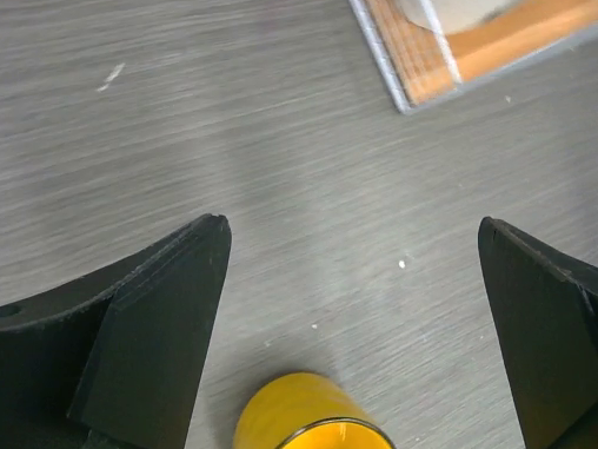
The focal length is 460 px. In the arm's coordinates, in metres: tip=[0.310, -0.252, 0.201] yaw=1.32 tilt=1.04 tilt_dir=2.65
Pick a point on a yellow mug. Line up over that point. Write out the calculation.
Yellow mug: pixel (300, 413)
Spot straight below the gripper: (256, 228)
Offset right in the picture ≈ 0.014 m
Offset up in the picture ≈ -0.101 m
Picture right, in the arm's axes = (cos(yaw), sin(yaw)) = (cos(1.32), sin(1.32)) = (0.248, 0.969)
Picture up, in the arm's axes = (-sin(yaw), cos(yaw)) = (-0.969, 0.248)
Move = offset right × picture right + offset up × picture up = 0.014 × (0.248, 0.969) + (-0.101) × (-0.969, 0.248) = (0.101, -0.011) m
Target = tip + move = (0.310, -0.252) + (0.101, -0.011) = (0.411, -0.263) m
Distance to move = √(0.101² + (-0.011)²) = 0.102 m
Lined up before the move (within 0.02 m)? 0.102 ≥ 0.02, so no
